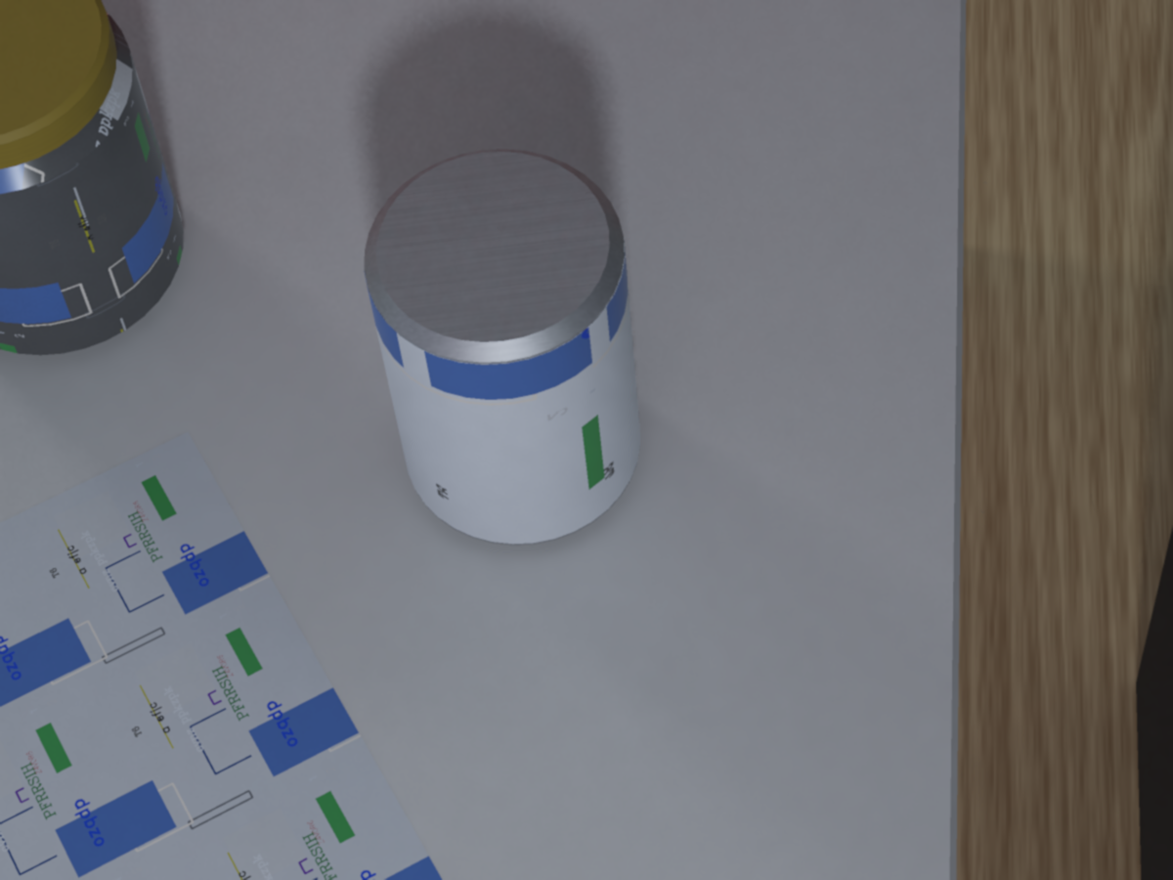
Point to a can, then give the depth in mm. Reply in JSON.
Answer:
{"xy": [507, 343], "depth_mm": 771}

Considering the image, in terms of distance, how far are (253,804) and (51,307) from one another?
0.176 meters

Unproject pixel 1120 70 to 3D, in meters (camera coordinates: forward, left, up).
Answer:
(1.814, -0.346, 0.239)

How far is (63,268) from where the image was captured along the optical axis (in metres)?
0.869

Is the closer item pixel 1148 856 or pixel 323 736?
pixel 323 736

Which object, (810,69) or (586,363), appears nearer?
(586,363)

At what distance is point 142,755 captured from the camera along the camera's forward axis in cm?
83.3

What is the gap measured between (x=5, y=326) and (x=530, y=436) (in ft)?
0.632

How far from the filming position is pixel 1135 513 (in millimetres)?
1641

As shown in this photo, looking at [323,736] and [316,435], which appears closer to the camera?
[323,736]

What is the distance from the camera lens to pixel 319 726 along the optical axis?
835 mm

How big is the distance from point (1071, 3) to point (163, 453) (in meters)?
1.099

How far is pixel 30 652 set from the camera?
0.854 metres

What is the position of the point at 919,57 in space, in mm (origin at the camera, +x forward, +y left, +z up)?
(955, -114, 131)

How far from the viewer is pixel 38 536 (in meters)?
0.876

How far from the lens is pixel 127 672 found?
33.40 inches

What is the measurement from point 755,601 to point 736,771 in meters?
0.057

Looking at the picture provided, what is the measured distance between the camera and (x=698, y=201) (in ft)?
3.047
